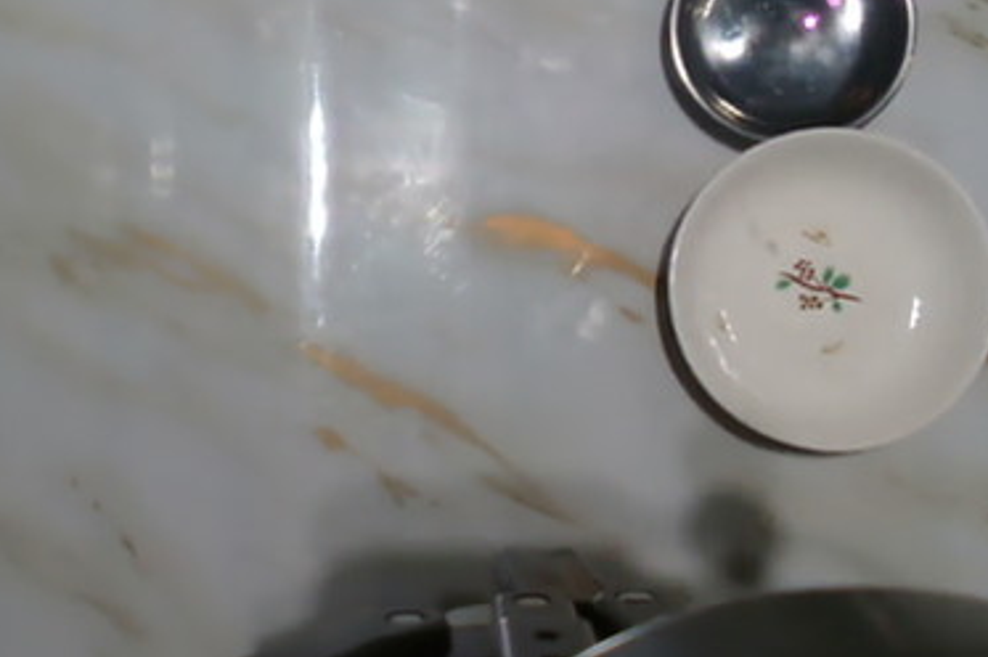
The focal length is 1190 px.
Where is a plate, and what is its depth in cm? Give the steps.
Position in the image: (833, 279)
Edges: (833, 131), (833, 451)
Size in pixels = 451 − 131 = 320 px
Actual size ≈ 10.2 cm
Depth = focal length × actual size ÷ size in pixels = 1190 × 10.2 ÷ 320 = 37.9 cm
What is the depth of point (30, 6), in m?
0.408
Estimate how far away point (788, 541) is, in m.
0.396
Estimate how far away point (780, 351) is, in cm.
39.0
